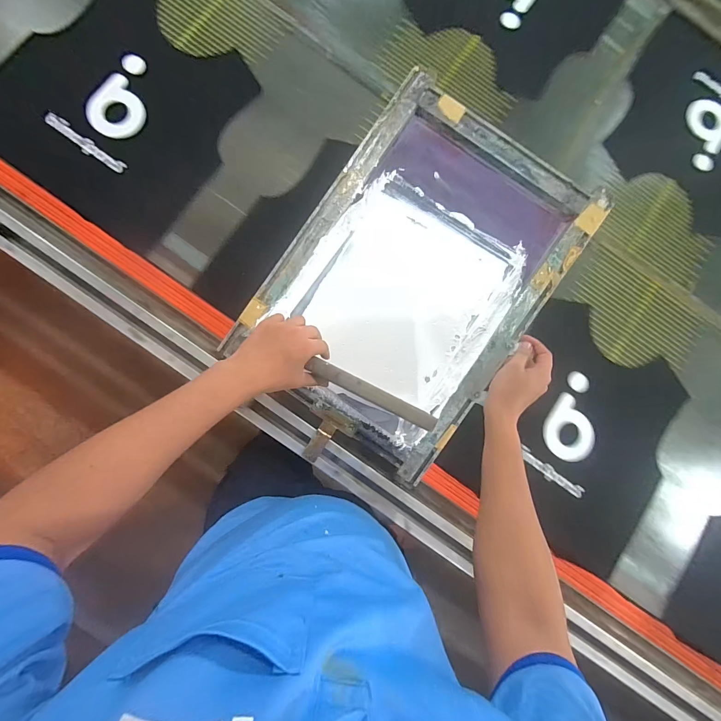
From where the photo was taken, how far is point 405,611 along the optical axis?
0.298 meters

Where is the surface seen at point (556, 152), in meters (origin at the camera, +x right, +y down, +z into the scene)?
(0.420, -0.447, 0.747)

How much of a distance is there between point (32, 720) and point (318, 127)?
2.647 feet

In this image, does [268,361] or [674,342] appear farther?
[674,342]

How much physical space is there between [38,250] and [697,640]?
1432 mm

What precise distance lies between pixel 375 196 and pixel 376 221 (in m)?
0.044

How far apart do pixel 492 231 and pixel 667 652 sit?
2.679ft

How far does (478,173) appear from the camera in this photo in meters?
0.580

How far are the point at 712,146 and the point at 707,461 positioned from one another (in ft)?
2.083

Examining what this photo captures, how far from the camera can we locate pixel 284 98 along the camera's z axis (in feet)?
2.169

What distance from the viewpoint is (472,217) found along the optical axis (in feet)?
1.985

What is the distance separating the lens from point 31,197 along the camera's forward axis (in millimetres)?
620

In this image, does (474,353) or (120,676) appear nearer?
(120,676)

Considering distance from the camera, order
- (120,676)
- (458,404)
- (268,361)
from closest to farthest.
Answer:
1. (120,676)
2. (268,361)
3. (458,404)

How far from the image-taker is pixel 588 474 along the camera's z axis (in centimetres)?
68.8

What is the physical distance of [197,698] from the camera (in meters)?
0.175

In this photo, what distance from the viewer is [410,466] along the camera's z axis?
1.874 ft

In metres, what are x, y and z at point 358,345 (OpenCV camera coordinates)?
(-0.004, -0.027, 0.617)

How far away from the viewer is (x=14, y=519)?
0.884 feet

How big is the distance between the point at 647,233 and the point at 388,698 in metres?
0.842

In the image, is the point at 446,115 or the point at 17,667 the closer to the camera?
the point at 17,667

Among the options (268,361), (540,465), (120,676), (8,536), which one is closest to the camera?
(120,676)

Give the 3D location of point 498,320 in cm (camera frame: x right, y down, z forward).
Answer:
(23.0, -6.7, 58.0)
